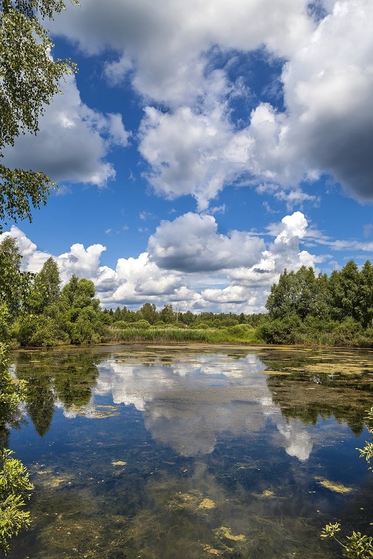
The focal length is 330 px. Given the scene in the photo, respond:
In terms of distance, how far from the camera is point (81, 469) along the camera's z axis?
7.80m

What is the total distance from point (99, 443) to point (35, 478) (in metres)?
2.32

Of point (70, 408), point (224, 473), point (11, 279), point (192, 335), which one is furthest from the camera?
point (192, 335)

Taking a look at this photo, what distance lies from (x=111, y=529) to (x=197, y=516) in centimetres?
148

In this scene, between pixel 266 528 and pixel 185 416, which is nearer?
pixel 266 528

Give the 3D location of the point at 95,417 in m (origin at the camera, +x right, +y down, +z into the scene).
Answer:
(-3.29, 4.99, 12.05)

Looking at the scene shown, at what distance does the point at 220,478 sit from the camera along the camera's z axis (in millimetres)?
7277

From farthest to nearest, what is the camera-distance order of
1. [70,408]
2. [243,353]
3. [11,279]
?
[243,353] → [70,408] → [11,279]

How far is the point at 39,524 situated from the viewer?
5.62 meters

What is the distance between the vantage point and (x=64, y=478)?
23.9 ft

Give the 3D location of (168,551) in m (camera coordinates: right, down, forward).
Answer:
(-0.26, 4.05, 4.97)

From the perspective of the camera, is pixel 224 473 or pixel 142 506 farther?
pixel 224 473

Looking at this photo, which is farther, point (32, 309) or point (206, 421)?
point (206, 421)

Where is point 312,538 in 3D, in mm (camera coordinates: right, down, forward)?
(2014, 4145, 5336)

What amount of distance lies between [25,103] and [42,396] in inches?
514

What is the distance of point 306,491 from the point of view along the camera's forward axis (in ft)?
22.4

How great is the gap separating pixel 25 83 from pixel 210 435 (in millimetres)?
9956

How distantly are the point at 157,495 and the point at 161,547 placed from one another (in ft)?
5.13

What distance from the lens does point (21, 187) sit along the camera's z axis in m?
5.77

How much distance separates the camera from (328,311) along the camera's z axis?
59.9 meters

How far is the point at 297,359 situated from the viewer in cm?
3247

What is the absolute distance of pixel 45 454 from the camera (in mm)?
8734

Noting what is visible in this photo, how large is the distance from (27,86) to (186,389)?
14662mm
